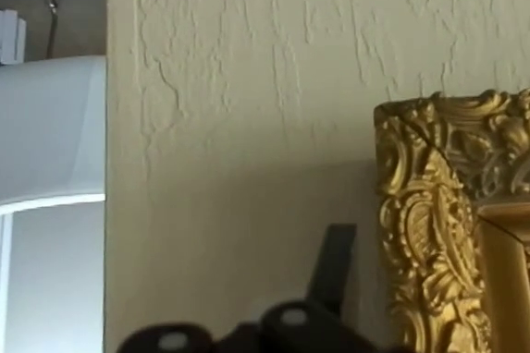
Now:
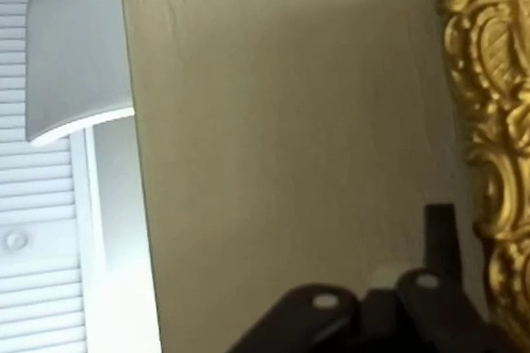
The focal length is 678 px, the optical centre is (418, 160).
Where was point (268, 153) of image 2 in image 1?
[218, 290]
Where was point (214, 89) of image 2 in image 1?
[177, 230]
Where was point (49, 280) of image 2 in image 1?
out of view
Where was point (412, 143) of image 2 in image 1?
hidden
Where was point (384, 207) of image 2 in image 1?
hidden
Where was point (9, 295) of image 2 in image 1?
out of view
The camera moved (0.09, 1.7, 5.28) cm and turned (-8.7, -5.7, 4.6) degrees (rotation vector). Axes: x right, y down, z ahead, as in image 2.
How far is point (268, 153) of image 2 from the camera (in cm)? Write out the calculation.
Same point in image 1: (218, 290)
Lens distortion: small
With the camera's turn undone = (218, 290) rotated by (8.7, 5.7, -4.6) degrees = (299, 196)
Parallax in y = 196 - 153 = 43 px
Pixels from centre = 196 - 160 = 36 px
Depth = (focal length * move down - pixels from centre * move ahead) / parallax = (678 * 1.7 - 36 * 5.28) / 43 = (1152.6 - 190.08) / 43 = 962.52 / 43 = 22.4 cm
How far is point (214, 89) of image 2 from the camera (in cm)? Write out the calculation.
Same point in image 1: (177, 230)
Lens distortion: small
With the camera's turn undone = (177, 230) rotated by (8.7, 5.7, -4.6) degrees = (254, 142)
Parallax in y = 142 - 89 = 53 px
Pixels from centre = 142 - 160 = -18 px
Depth = (focal length * move down - pixels from centre * move ahead) / parallax = (678 * 1.7 - (-18) * 5.28) / 53 = (1152.6 - (-95.04)) / 53 = 1247.64 / 53 = 23.5 cm
